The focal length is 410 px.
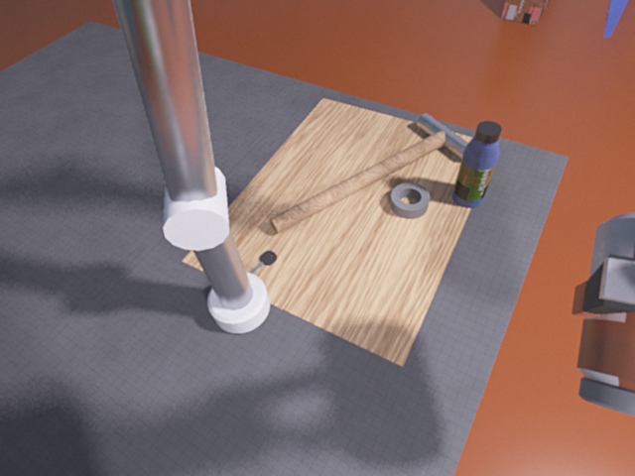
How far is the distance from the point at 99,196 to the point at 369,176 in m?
0.439

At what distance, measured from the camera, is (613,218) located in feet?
0.936

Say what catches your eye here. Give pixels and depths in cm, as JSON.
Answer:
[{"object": "hammer", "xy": [374, 173], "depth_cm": 63.6}, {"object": "bottle", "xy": [477, 166], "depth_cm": 54.7}, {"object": "key", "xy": [265, 260], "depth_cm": 57.5}]

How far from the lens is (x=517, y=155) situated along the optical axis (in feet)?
2.207

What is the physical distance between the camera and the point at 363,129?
73.8 centimetres

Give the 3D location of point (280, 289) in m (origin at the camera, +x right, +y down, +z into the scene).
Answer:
(-0.049, 0.068, 0.549)

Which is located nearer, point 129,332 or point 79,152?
point 129,332

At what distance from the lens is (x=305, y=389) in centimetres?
46.8

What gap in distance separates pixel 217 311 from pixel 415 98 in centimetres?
180.5

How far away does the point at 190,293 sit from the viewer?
1.821 feet

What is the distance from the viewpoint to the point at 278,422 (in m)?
0.448

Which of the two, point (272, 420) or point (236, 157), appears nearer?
point (272, 420)

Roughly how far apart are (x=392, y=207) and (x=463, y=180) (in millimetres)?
105

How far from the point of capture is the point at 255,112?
0.791 metres

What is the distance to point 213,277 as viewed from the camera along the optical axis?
1.434ft

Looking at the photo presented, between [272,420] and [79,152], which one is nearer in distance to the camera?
[272,420]

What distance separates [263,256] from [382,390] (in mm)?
237

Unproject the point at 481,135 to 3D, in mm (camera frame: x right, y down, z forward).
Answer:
(206, -129, 520)
